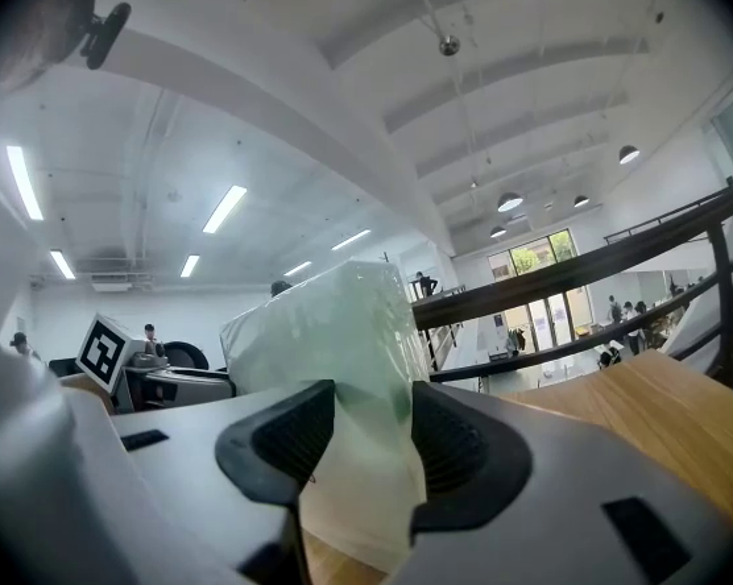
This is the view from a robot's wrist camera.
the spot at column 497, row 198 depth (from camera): 5.1 m
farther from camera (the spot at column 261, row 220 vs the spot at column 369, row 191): the spot at column 261, row 220
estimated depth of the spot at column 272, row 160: 2.7 m
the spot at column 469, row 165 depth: 3.8 m
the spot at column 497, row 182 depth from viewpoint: 4.3 m
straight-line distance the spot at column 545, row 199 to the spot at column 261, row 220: 8.0 m
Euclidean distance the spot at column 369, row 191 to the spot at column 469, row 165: 3.6 m
